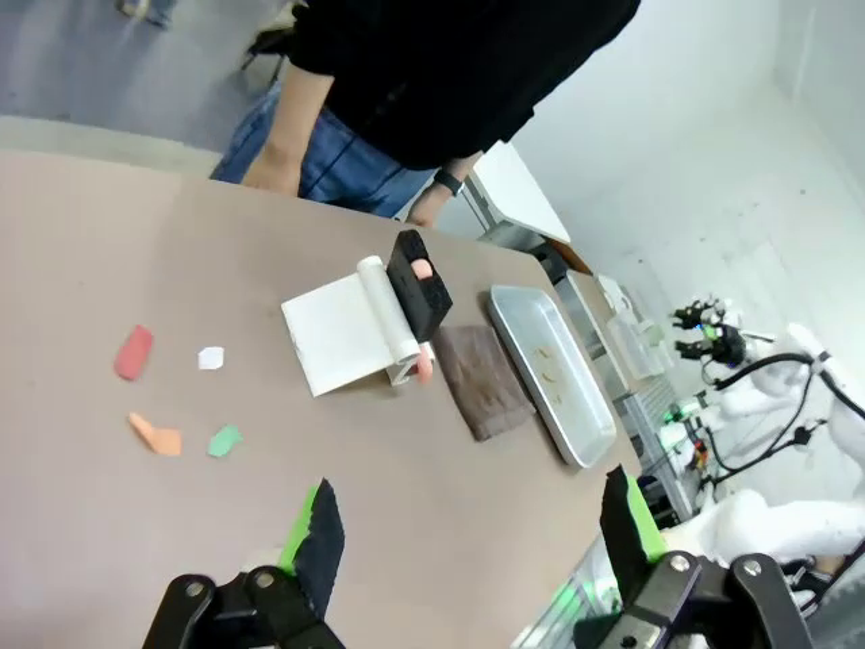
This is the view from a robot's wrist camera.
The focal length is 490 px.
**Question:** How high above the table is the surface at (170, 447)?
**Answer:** 0mm.

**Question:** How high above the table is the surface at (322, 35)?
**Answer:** 153mm.

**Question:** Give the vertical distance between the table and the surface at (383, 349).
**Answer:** 68mm.

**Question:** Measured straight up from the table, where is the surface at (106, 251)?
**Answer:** 0mm.

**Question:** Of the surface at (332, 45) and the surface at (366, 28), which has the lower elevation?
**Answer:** The surface at (332, 45).

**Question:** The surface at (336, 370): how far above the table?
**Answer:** 27mm.

